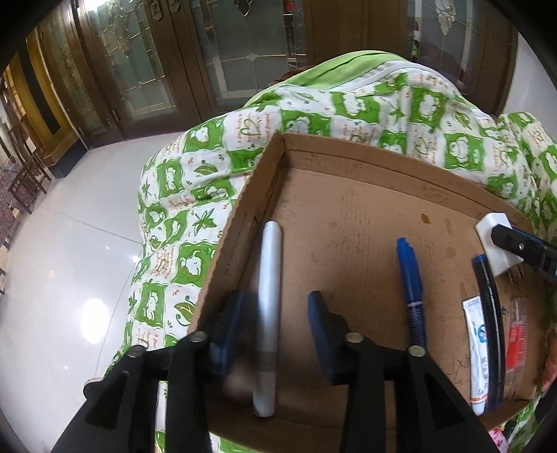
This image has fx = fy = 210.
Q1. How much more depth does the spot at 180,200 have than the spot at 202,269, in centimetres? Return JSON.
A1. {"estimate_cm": 5.1}

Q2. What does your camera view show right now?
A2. A brown box holding pens and other small items sits on a green and white patterned cloth, with black gripper fingers reaching over it and glass-paned wooden doors behind.

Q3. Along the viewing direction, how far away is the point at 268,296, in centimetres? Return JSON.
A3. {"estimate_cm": 12.5}

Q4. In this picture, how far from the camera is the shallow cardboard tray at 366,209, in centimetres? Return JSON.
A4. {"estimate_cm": 16.1}

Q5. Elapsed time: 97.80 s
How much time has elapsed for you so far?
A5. 97.80 seconds have elapsed.

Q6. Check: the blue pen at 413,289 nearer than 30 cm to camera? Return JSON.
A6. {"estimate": true}

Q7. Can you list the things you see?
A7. Brown box, pens, white cube-shaped item, white stick, patterned cloth, glass-paned doors

